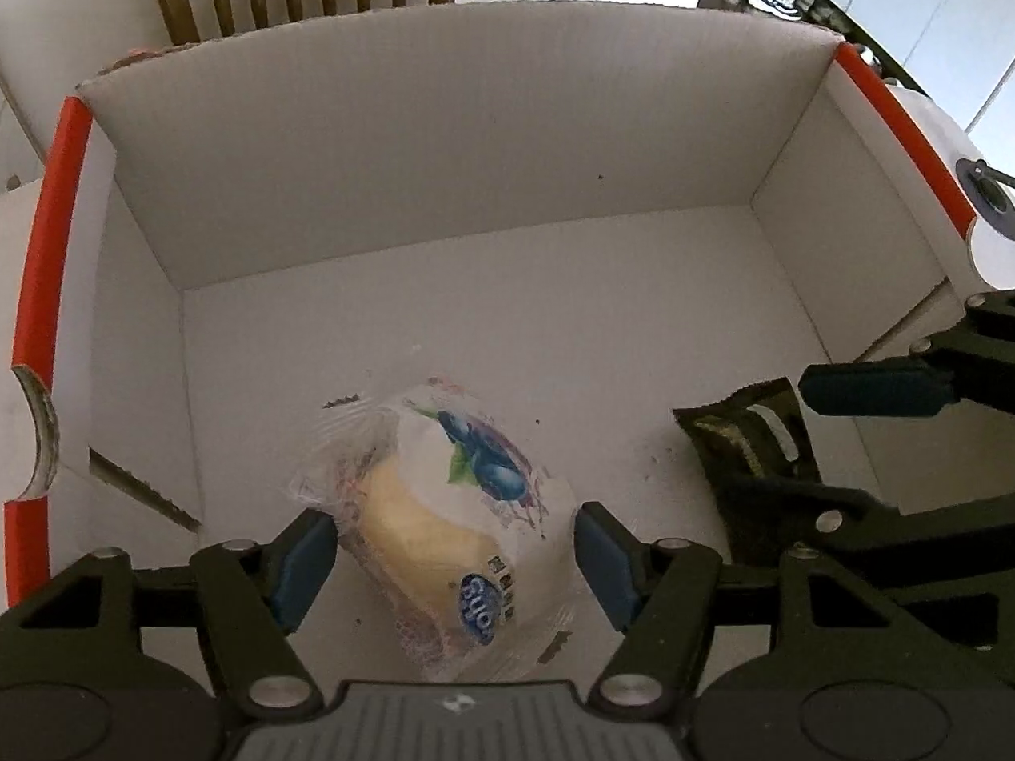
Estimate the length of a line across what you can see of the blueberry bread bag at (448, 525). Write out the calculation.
Actual size ~ 4.8 cm
Endpoints: (373, 579), (534, 465)
Size in the image = sqrt((534 - 373)**2 + (579 - 465)**2) = 197 px
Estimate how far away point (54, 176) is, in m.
0.120
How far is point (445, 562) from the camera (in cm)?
12.7
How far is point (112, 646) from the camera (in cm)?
6.1
